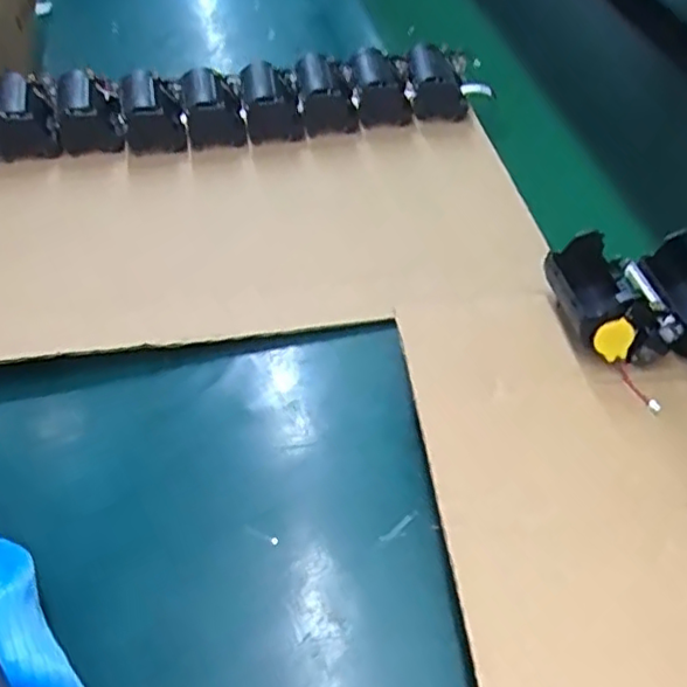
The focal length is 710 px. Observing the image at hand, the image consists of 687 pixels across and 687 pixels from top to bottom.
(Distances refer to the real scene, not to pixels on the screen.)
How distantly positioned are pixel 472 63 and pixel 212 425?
391mm

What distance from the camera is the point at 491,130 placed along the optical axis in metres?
0.575

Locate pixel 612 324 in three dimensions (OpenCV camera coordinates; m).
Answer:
(0.134, -0.010, 0.351)

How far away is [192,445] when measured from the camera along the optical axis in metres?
0.418

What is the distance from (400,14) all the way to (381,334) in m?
0.364

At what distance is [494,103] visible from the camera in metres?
0.590

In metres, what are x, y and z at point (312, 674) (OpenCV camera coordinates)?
(-0.015, 0.156, 0.332)

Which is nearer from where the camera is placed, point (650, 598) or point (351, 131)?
point (650, 598)

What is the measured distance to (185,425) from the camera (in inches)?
16.70

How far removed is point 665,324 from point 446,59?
0.336 meters

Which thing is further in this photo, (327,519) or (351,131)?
(351,131)

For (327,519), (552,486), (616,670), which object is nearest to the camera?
(616,670)

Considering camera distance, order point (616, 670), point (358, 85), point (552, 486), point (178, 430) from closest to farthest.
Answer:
point (616, 670), point (552, 486), point (178, 430), point (358, 85)

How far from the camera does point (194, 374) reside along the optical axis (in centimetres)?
44.3

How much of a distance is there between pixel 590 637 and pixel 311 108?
0.434m

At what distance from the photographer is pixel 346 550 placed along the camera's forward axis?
1.201ft

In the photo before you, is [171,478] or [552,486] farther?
[171,478]

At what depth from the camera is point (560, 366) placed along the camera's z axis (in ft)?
1.229

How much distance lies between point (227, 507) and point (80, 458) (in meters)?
0.093

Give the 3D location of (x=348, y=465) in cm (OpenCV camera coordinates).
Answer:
(0.3, 6.8, 39.4)

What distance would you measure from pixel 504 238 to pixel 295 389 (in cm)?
16.9

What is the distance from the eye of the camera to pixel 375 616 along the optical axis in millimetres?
340

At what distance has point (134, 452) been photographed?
1.360 ft
